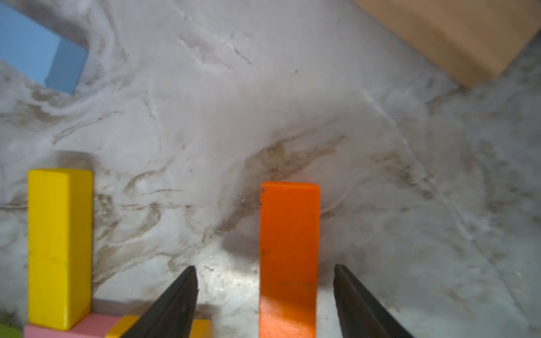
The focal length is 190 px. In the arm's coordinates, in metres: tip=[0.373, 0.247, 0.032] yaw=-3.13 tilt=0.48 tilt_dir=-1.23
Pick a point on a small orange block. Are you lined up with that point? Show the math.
Small orange block: at (288, 233)
Spot straight below the gripper: (267, 276)
Error right in the picture: about 0.010 m
Error up in the picture: about 0.021 m
Picture right, in the arm's axes = (cos(yaw), sin(yaw)) = (cos(-3.13), sin(-3.13)) = (-1.000, -0.012)
Picture up, in the arm's axes = (-sin(yaw), cos(yaw)) = (0.012, -1.000)
Move = error right * picture right + error up * picture up = 0.010 * (-1.000, -0.012) + 0.021 * (0.012, -1.000) = (-0.010, -0.021) m
Target = tip + move = (0.373, 0.247) + (-0.010, -0.021) = (0.363, 0.226) m
Length of the move = sqrt((-0.010)^2 + (-0.021)^2) = 0.023 m
Lined up (within 0.02 m)? 0.023 >= 0.02, so no
